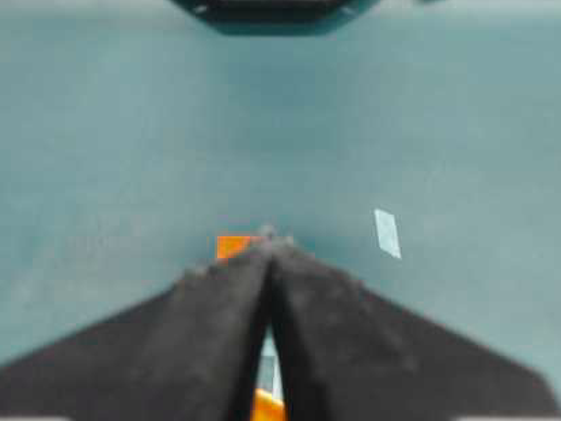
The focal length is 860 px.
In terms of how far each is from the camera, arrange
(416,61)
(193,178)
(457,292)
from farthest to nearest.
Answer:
1. (416,61)
2. (193,178)
3. (457,292)

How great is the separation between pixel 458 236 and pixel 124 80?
0.278 meters

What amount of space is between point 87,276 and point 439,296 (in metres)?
0.197

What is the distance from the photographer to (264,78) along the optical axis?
0.648 metres

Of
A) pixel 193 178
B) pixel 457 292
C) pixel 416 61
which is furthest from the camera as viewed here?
pixel 416 61

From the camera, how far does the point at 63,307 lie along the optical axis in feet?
1.533

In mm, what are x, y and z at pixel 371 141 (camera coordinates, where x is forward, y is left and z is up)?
(587, -61, 46)

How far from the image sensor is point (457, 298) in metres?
0.478

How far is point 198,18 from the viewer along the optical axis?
28.35 inches

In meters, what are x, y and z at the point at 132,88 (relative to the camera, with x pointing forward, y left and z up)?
(0.634, 0.109, 0.089)

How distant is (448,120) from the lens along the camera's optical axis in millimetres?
609

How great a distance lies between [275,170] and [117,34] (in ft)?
0.713

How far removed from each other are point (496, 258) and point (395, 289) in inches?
2.61

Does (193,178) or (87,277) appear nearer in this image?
(87,277)

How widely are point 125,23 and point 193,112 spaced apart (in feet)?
0.479

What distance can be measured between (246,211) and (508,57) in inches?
10.67

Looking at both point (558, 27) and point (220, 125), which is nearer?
point (220, 125)

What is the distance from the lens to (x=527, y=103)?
0.625 meters

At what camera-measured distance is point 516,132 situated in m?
0.598

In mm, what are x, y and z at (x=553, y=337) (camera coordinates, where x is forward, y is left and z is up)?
(456, -143, -67)

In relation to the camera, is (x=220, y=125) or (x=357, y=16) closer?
(x=220, y=125)

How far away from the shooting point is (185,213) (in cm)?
53.0

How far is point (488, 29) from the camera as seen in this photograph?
0.710m
